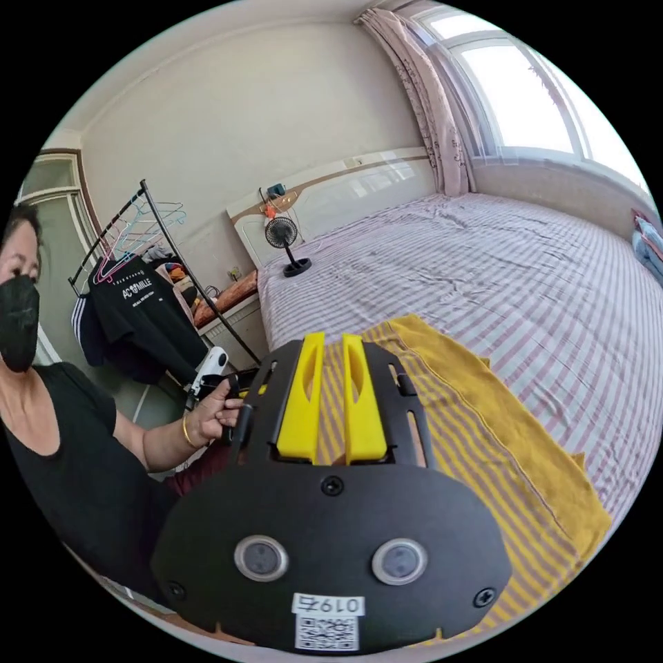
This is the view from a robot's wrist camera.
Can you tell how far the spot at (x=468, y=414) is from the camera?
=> Roughly 31.2 cm
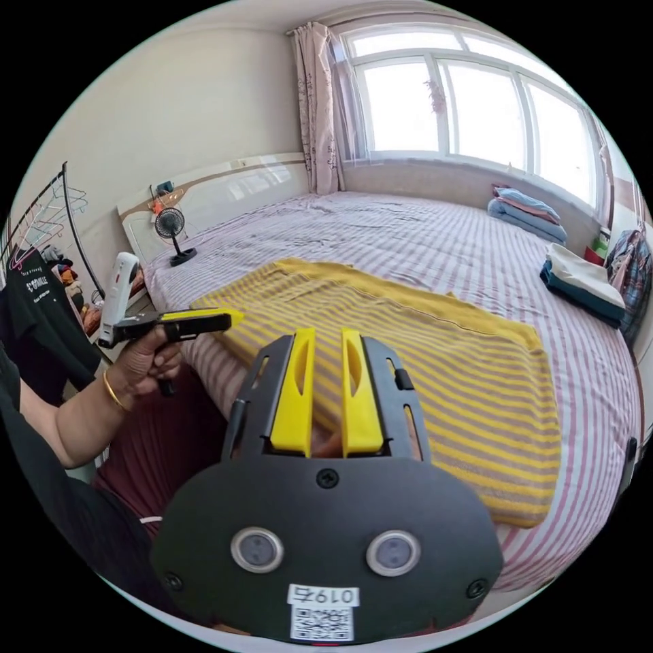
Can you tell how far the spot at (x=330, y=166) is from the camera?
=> Roughly 223.2 cm
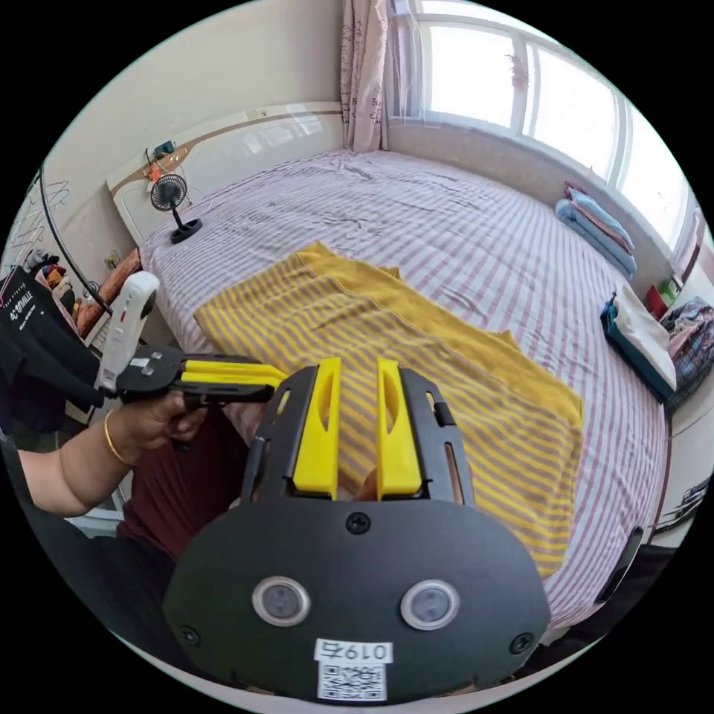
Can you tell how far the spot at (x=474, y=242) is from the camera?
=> Roughly 68.1 cm
